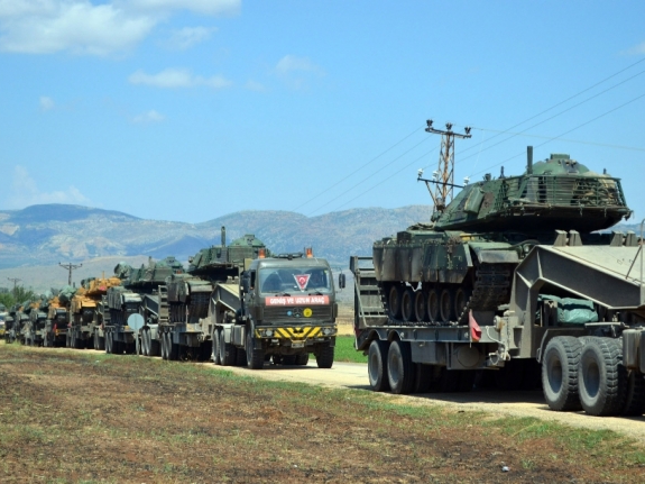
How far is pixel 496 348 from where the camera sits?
67.1 feet

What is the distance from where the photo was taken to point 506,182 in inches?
832

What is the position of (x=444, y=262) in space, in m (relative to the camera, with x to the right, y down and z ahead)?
(2.10, 0.35, 21.23)

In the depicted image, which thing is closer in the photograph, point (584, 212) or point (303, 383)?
point (584, 212)

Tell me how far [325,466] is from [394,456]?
1116 millimetres

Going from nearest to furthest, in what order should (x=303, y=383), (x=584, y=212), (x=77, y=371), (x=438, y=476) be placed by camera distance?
1. (x=438, y=476)
2. (x=584, y=212)
3. (x=303, y=383)
4. (x=77, y=371)

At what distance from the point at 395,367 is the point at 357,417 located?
580 centimetres

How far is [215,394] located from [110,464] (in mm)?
9468

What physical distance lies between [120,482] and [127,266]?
46.4 metres

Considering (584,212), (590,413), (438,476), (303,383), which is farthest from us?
(303,383)

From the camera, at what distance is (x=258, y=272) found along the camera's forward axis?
31632 millimetres

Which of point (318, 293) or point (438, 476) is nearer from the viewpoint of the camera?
point (438, 476)

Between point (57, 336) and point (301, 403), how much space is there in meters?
46.4

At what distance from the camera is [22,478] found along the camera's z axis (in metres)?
10.8

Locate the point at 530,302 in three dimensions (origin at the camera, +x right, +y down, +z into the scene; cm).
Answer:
(325, 95, 1939)

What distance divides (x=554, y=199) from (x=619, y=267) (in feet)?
10.5

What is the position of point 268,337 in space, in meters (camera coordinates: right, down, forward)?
(-1.36, 2.41, 31.37)

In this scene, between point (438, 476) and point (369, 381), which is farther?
point (369, 381)

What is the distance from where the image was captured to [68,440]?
1372 cm

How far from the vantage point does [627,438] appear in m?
13.7

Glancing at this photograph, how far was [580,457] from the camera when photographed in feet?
41.2

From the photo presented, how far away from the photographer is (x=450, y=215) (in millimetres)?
23272

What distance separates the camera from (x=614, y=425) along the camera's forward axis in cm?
1540
